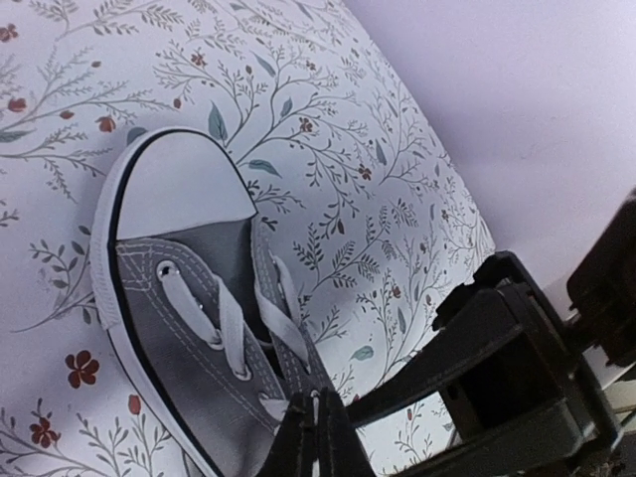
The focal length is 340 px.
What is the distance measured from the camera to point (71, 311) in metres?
0.12

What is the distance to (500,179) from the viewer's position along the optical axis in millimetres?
530

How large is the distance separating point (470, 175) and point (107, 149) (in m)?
0.56

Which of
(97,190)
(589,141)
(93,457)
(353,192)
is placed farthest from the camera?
(589,141)

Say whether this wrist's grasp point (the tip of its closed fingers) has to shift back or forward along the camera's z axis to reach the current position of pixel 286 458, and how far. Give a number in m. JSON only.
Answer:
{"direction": "back", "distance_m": 0.033}

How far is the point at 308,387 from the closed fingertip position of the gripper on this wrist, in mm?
27

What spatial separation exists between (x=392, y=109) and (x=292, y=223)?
26.9 cm

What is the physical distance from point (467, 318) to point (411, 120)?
1.326ft

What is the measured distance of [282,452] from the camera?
62mm

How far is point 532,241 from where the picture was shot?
0.56m

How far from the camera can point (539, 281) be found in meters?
0.59

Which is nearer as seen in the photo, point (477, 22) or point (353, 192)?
point (353, 192)

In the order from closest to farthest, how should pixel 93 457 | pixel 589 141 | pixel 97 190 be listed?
pixel 93 457, pixel 97 190, pixel 589 141

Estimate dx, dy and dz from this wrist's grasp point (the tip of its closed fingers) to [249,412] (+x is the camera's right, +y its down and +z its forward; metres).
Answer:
(-0.027, 0.022, 0.031)

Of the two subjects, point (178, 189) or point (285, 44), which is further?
point (285, 44)

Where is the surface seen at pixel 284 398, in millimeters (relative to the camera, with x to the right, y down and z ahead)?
(-11, 61, 115)

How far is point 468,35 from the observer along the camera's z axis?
43.2 cm

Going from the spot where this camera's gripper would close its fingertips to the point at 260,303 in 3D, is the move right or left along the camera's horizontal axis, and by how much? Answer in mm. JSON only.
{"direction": "left", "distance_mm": 21}

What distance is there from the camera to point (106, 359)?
127mm

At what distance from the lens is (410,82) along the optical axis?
1.694ft

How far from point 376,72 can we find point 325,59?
0.12 metres

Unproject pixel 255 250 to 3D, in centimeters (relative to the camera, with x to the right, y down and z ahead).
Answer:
(-2.5, 0.7, 14.0)

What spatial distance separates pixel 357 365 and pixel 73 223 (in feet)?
0.66

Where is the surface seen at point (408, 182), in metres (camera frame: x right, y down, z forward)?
(0.108, -0.059, 0.377)

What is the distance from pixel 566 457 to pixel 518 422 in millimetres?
45

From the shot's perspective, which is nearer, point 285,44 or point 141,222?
point 141,222

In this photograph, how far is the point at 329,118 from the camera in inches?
12.17
